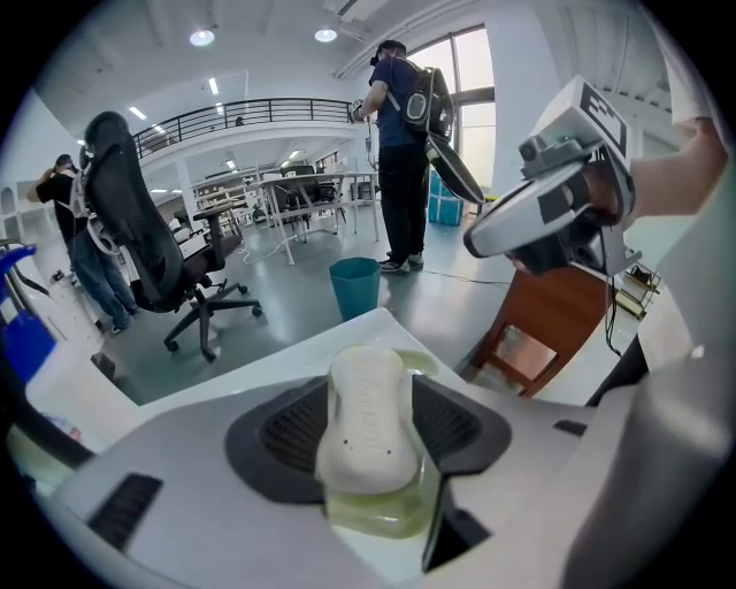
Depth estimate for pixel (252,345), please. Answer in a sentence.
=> Pixel (252,345) appears at a camera distance of 726 mm.
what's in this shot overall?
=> A wide fisheye view of a bright workspace with a pale rounded object near the gripper, an office chair, a teal bin on the floor, and people in the background.
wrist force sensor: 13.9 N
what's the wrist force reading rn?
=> The wrist force sensor reads 13.9 N.
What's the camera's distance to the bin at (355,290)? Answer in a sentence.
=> The distance from the camera to the bin at (355,290) comes out to 660 mm.
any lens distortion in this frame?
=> Yes, it has strong fisheye distortion with dark, rounded corners.
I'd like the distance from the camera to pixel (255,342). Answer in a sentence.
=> From the viewpoint of this photo, pixel (255,342) is 745 mm away.
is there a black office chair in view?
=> Yes, on the left.
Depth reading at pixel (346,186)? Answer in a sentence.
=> Relative to the camera, pixel (346,186) sits at a depth of 5260 mm.
